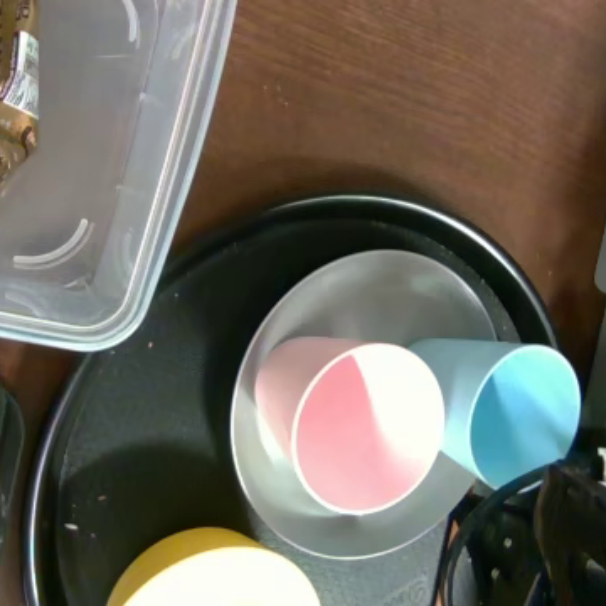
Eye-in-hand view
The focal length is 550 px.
Centering the tool tip on the yellow bowl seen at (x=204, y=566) calls for a sideways translation of three centimetres left.
Centering the tool tip on the pink cup calls for a sideways translation of three centimetres right.
The fingertips would draw level with the yellow bowl after a forward move of eleven centimetres.
